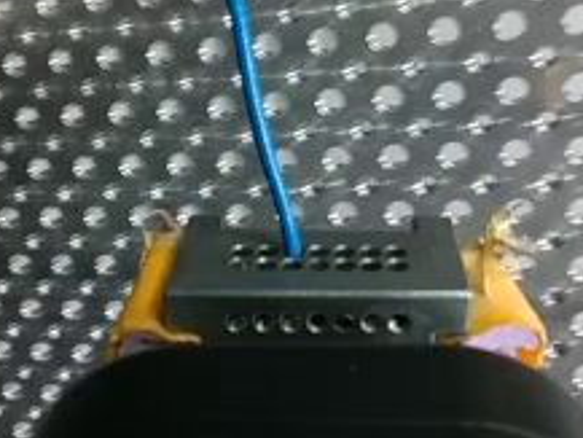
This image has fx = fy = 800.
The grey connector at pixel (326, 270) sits 12.2cm from the camera.
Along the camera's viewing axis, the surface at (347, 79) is 26.9cm out.
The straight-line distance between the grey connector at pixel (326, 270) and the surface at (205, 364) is 4.0cm.
